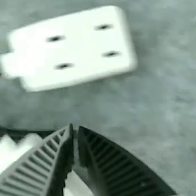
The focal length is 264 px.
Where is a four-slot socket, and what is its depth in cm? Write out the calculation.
Location: (72, 47)
Opposite edges: (57, 17), (74, 85)
Size in the image = √((74 − 57)² + (85 − 17)²) = 70 px
Actual size ≈ 3.1 cm
Distance = focal length × actual size / size in the image = 264 × 3.1 / 70 = 11.7 cm
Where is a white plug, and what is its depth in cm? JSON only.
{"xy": [8, 150], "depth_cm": 12.5}
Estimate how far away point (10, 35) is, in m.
0.129
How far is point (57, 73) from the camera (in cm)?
11.5
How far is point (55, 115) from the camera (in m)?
0.135
